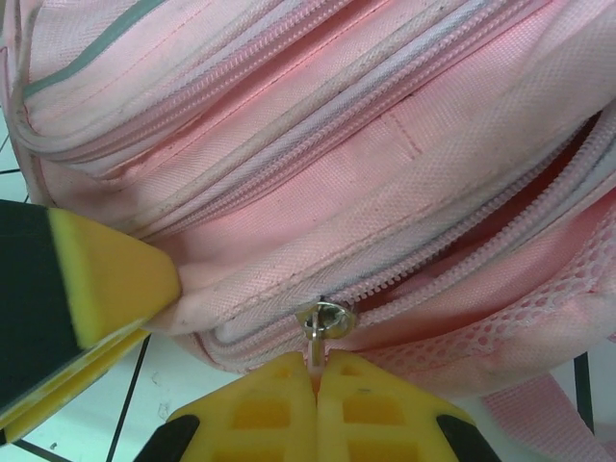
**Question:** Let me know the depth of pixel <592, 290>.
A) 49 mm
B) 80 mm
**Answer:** B

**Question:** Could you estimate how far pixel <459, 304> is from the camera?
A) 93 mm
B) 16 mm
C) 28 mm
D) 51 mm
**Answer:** A

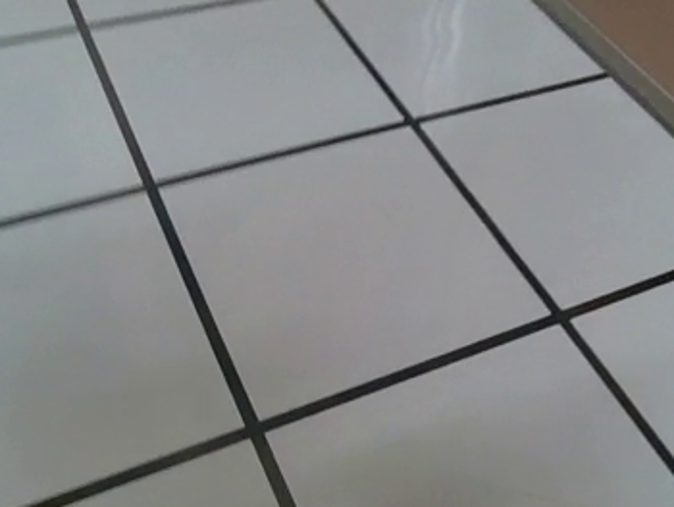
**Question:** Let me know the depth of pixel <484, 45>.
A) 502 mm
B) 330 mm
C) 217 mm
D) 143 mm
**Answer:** B

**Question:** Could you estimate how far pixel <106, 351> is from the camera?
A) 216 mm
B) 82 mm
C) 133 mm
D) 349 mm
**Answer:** A

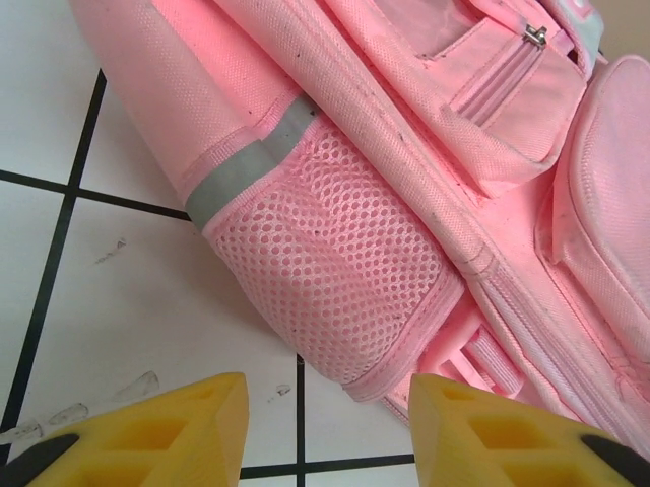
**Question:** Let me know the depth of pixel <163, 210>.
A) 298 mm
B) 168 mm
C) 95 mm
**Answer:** B

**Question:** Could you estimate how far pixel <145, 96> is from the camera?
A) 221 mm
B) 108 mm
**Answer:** B

